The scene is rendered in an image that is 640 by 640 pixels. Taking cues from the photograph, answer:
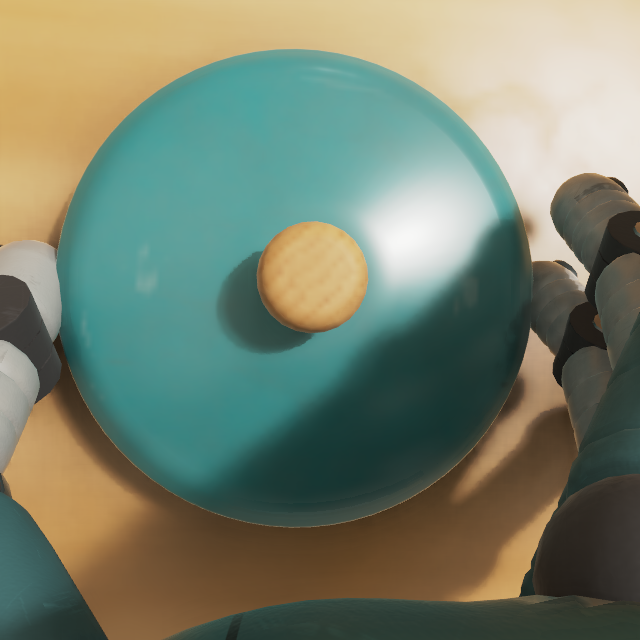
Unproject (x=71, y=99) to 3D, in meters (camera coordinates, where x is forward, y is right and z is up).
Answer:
(0.152, -0.062, 0.055)

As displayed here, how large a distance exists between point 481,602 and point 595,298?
87 millimetres

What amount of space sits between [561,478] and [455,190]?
0.275 ft

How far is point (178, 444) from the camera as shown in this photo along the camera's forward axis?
130 mm

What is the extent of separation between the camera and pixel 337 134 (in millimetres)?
133

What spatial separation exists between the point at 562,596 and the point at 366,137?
0.352 feet

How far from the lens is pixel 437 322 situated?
13.4cm

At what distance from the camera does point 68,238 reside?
0.13 m

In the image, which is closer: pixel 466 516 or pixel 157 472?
pixel 157 472

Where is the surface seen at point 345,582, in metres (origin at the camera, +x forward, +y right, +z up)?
(0.157, 0.007, -0.067)

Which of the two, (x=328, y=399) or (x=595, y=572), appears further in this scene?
(x=328, y=399)

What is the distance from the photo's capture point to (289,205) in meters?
0.13

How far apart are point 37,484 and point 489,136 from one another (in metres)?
0.15

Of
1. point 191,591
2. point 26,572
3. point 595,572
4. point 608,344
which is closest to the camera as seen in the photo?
point 595,572

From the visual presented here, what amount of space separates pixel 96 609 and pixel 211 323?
8.0cm

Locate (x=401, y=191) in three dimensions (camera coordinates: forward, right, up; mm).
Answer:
(134, 18, 28)

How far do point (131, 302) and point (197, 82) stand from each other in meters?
0.05

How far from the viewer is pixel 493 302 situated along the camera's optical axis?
0.14 m

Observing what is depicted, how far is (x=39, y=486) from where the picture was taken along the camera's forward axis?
0.15m

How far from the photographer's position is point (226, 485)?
0.431 feet

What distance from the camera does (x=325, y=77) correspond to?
0.444ft

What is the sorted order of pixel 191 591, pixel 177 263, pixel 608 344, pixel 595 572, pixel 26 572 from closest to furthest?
pixel 595 572 < pixel 26 572 < pixel 608 344 < pixel 177 263 < pixel 191 591
